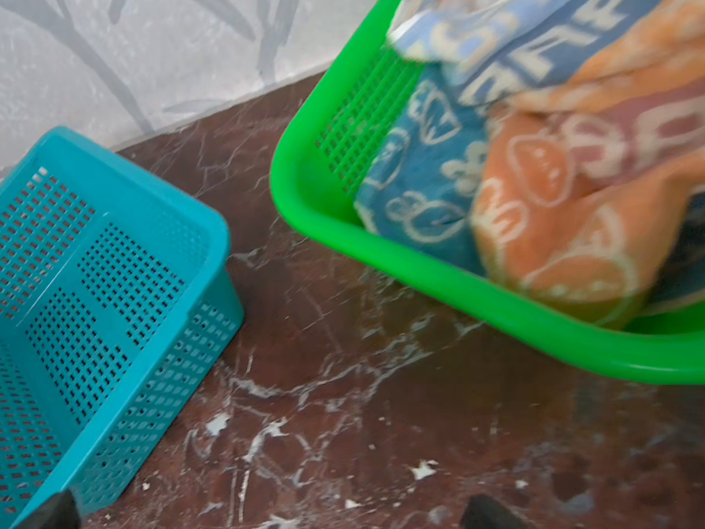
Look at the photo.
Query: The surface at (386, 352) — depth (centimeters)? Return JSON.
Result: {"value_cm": 29.5}
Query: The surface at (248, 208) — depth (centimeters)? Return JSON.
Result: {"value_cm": 40.1}
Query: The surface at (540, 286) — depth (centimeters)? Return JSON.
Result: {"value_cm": 23.2}
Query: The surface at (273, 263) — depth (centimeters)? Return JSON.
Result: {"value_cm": 36.0}
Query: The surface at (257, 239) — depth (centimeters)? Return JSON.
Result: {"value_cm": 37.9}
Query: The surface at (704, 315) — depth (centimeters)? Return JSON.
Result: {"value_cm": 23.2}
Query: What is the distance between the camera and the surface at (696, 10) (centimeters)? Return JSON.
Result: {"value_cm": 24.5}
